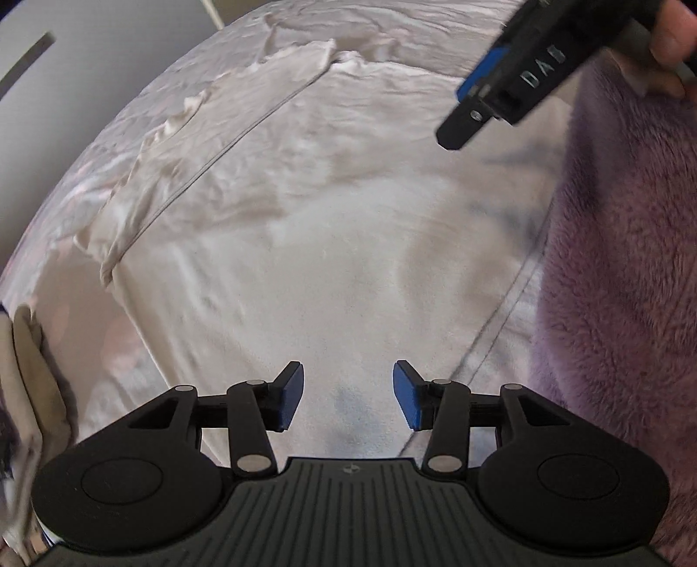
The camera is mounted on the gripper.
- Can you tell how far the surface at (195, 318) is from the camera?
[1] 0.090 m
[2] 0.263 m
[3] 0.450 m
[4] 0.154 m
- 2
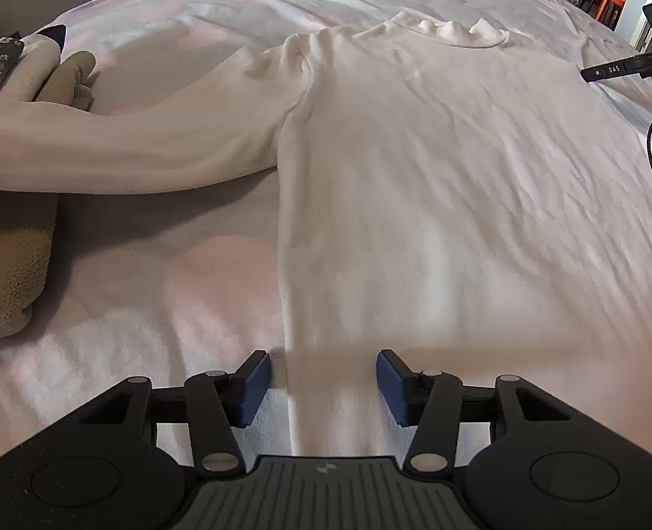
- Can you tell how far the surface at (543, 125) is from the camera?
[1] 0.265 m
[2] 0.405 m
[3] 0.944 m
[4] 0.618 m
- 1
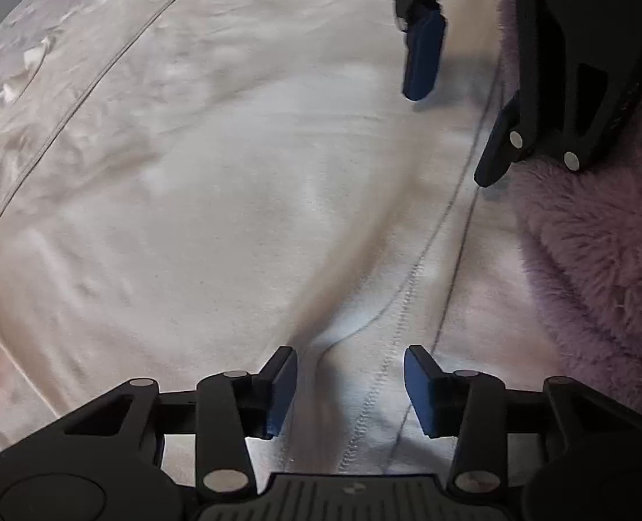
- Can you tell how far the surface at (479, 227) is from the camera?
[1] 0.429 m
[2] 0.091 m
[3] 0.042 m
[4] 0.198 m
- 4
